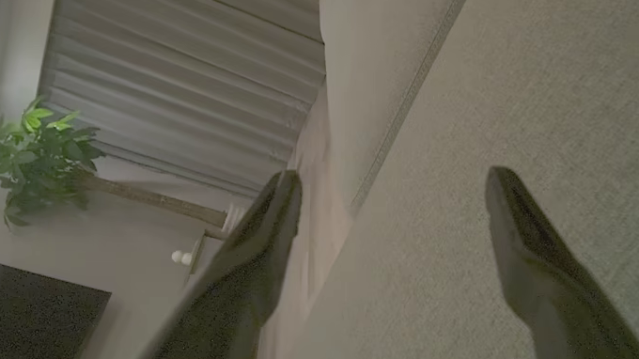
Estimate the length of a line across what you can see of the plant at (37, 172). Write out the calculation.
Actual size ≈ 84.2 cm
Edges: (19, 225), (58, 112)
Size in pixels = √((58 - 19)² + (225 - 112)²) = 120 px
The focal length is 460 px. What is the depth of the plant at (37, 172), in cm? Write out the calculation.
Distance from the camera = focal length × actual size / size in pixels = 460 × 84.2 / 120 = 322.8 cm
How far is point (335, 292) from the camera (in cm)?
42.5
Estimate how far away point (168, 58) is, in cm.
371.7
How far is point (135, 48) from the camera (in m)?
3.644
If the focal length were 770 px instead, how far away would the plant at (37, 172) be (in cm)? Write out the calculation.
Distance from the camera = focal length × actual size / size in pixels = 770 × 84.2 / 120 = 540.3 cm
